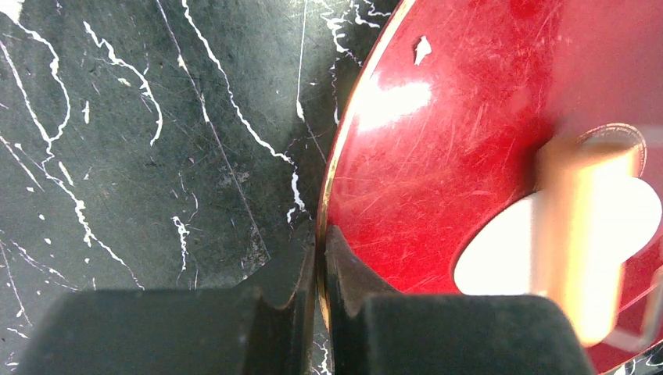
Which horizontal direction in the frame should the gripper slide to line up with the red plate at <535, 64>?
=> Right
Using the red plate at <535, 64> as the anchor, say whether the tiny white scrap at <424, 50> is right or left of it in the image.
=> Left
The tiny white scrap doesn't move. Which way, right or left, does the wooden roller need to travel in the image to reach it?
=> Left
